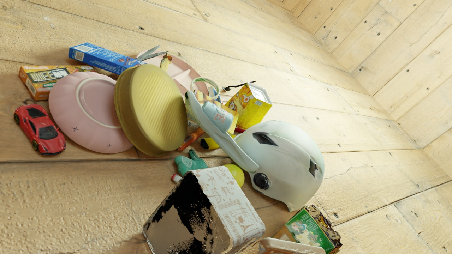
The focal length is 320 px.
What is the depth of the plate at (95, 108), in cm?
64.8
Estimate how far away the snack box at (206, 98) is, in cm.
84.4
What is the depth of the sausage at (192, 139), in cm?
79.8
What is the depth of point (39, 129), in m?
0.542
